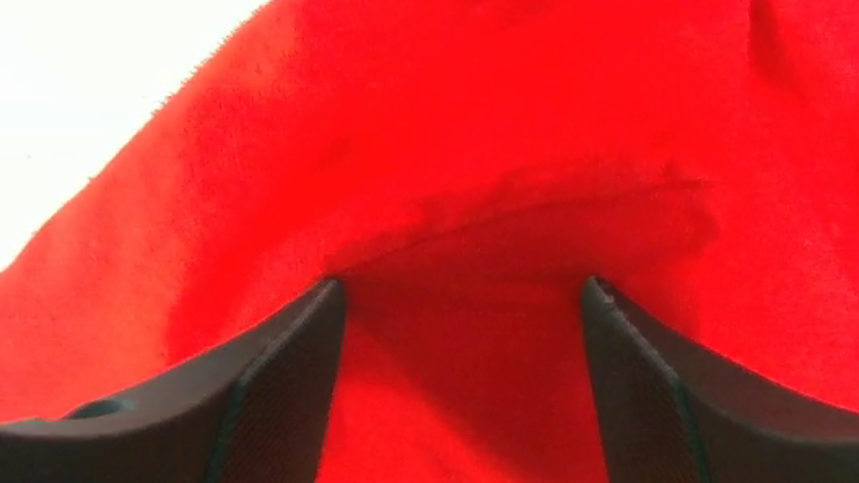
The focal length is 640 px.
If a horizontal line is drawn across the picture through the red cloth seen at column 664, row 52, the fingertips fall below it.
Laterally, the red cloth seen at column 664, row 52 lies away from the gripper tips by 4 centimetres to the right.
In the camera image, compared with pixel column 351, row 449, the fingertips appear higher.
